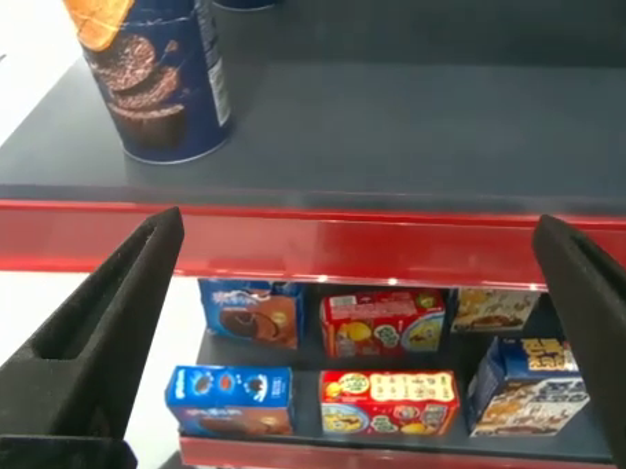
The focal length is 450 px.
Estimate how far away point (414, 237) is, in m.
0.222
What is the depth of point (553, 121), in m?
0.264
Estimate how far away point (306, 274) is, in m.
0.234
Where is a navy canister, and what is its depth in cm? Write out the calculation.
Position in the image: (157, 83)
Opposite edges: (98, 86), (222, 60)
Apparent span = √((222 - 98)² + (86 - 60)²) = 127 px
Actual span ≈ 6.1 cm
Distance = focal length · actual span / apparent span = 450 · 6.1 / 127 = 21.6 cm
